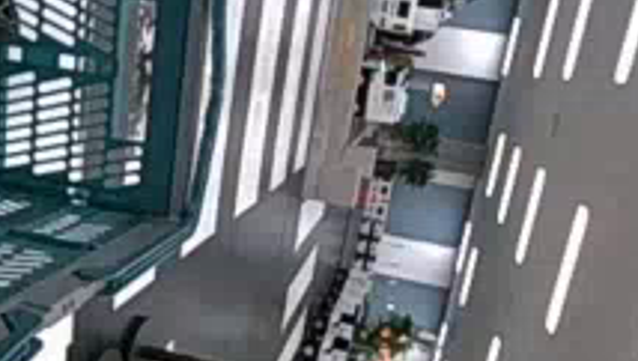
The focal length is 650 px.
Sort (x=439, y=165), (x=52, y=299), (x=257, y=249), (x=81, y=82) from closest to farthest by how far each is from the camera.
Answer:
(x=52, y=299) < (x=81, y=82) < (x=257, y=249) < (x=439, y=165)

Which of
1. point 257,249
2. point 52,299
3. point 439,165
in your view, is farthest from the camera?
point 439,165

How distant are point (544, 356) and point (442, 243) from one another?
6892 mm

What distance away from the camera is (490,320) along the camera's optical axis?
954.8 cm

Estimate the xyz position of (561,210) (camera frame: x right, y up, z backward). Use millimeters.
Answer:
(2543, -333, -7087)

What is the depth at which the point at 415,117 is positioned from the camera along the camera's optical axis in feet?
43.72

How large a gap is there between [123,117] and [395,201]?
13.21m

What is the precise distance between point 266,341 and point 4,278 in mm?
6229

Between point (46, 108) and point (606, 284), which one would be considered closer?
point (46, 108)

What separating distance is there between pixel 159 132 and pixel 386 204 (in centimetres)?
1320.6

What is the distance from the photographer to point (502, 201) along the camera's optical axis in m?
11.13

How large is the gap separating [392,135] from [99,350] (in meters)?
11.29

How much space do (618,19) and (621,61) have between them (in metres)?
0.68

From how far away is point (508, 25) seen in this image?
12773 millimetres

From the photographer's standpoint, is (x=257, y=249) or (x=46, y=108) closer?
(x=46, y=108)

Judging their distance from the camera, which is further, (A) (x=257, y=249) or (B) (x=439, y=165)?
(B) (x=439, y=165)

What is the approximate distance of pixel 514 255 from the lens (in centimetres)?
897.6

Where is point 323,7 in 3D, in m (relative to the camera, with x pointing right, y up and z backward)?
(0.018, 1.522, -5.887)

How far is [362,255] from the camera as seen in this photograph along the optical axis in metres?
13.62

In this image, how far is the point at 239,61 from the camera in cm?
363.2

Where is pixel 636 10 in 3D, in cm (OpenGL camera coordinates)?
(270.0, 144.5, -592.4)

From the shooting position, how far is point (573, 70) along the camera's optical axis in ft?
26.08

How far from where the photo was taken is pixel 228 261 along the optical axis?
421.8 centimetres
